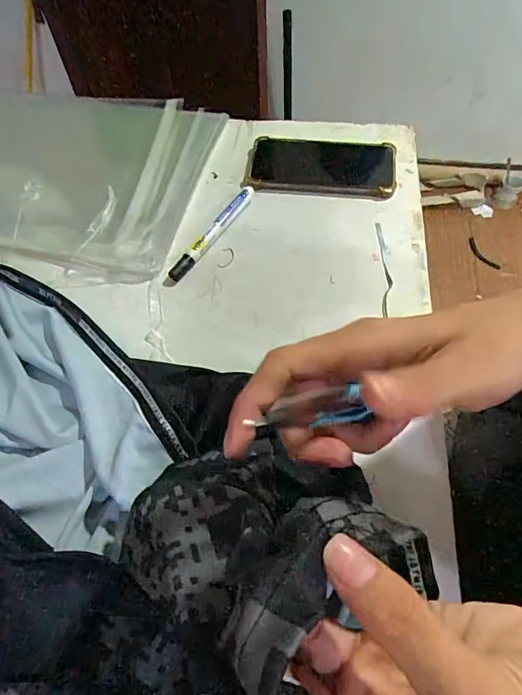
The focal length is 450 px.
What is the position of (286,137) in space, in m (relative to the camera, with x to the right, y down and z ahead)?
(0.031, -0.248, 0.530)

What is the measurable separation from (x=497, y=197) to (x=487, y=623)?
5.982 feet

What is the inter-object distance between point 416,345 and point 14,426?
1.071 feet

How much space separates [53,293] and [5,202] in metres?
0.41

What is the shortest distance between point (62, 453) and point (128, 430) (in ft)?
0.20

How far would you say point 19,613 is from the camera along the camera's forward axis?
0.29 metres

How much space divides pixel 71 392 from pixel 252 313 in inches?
6.98

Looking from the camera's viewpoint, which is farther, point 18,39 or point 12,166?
point 12,166

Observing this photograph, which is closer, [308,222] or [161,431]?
[161,431]

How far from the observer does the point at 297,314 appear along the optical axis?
42.8 centimetres

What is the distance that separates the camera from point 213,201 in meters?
0.50

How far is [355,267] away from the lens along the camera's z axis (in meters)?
0.45

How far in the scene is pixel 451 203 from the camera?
1.68m

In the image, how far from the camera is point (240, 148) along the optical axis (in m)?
0.55

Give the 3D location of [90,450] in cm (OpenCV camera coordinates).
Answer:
(-13.3, 8.0, 34.9)

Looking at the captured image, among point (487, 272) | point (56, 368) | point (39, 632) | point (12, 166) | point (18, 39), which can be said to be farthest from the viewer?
point (487, 272)

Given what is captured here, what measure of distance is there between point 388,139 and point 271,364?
44.3cm

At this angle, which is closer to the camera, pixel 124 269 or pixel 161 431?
pixel 161 431

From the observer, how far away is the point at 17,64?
569 mm

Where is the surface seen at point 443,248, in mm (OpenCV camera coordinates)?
(661, -360, 1624)

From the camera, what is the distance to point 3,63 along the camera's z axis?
1.868 feet

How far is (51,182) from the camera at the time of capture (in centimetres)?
73.5

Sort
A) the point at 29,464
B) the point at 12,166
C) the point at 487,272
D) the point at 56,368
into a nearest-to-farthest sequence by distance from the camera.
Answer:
the point at 29,464
the point at 56,368
the point at 12,166
the point at 487,272
